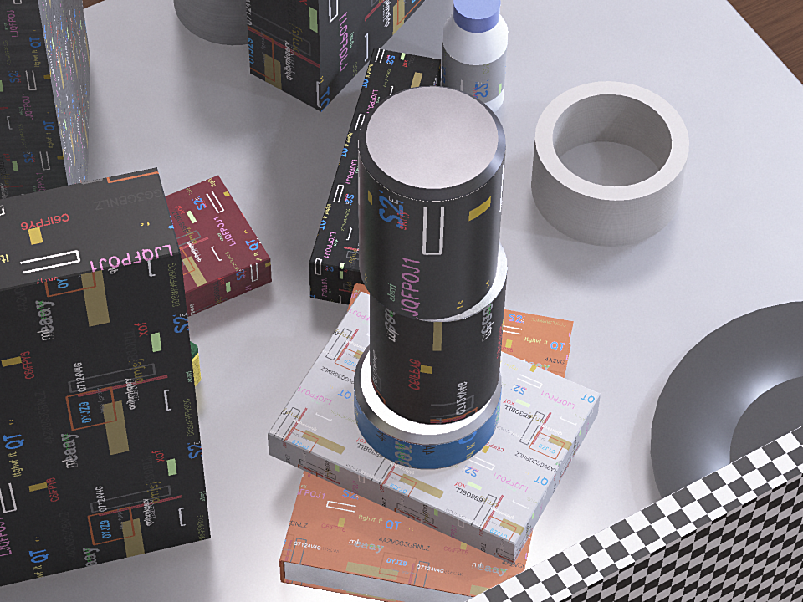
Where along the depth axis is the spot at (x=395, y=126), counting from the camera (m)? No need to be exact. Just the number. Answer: 1.2
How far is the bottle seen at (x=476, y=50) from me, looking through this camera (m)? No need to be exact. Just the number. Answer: 1.6
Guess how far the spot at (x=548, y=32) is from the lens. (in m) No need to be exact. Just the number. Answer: 1.7
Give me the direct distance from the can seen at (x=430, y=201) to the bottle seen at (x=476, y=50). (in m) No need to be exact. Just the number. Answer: 0.4
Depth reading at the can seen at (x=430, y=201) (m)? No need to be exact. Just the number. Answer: 1.2
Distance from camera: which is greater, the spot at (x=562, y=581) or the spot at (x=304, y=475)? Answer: spot at (x=304, y=475)
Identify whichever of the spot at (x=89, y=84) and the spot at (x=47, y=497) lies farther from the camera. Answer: spot at (x=89, y=84)
